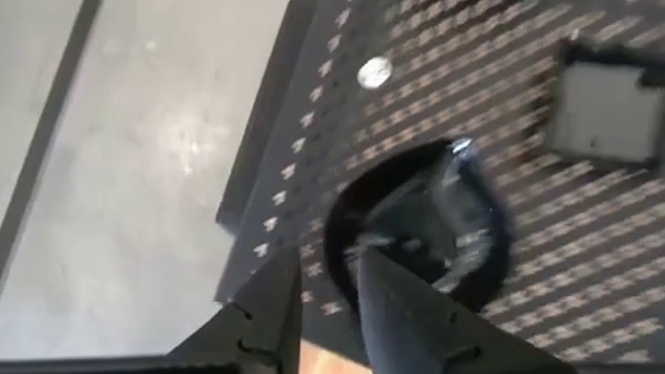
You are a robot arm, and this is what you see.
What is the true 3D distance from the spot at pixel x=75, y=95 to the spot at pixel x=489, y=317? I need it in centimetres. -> 155.5 centimetres
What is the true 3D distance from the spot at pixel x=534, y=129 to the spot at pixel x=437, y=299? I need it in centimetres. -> 19.5 centimetres
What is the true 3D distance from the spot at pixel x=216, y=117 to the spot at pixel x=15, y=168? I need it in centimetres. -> 74.6 centimetres
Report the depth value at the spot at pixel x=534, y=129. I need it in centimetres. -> 24.6 centimetres
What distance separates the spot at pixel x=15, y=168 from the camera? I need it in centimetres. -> 143.1 centimetres
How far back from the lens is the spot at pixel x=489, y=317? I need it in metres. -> 0.241 metres
